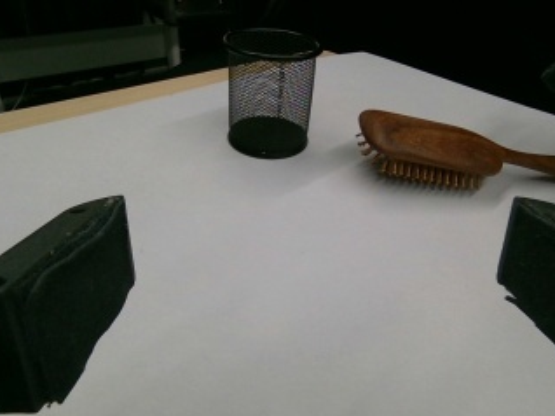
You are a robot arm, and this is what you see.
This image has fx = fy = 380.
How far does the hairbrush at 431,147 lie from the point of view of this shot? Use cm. 32
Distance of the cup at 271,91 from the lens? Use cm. 33
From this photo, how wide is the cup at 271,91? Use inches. 3
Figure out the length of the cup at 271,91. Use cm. 13
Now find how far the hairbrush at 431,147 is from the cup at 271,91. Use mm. 146
